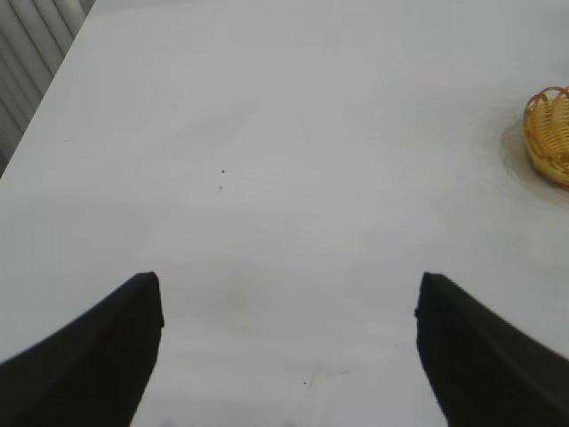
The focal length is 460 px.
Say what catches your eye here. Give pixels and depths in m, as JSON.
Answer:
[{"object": "basket", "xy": [550, 133], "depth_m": 0.412}]

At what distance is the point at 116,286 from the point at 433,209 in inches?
10.46

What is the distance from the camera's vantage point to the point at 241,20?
1.830 feet

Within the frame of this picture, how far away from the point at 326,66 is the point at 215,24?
0.487 feet

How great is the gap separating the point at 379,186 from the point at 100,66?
327mm

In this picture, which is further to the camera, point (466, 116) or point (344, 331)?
point (466, 116)

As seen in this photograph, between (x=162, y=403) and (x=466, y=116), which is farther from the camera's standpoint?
(x=466, y=116)

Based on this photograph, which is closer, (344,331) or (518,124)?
(344,331)

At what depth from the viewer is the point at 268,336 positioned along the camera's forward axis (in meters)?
0.328

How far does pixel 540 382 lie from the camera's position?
2.89 inches

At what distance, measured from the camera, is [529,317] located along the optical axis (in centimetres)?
33.6

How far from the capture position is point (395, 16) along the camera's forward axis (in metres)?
0.573

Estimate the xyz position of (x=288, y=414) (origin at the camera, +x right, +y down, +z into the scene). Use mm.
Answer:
(-1, 137, 297)

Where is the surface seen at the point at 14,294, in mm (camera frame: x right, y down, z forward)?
(-205, 69, 345)

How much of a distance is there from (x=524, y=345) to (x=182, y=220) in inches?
12.93

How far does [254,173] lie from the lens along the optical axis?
0.418 m

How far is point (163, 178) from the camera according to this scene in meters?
0.412

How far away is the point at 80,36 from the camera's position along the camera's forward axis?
536 mm
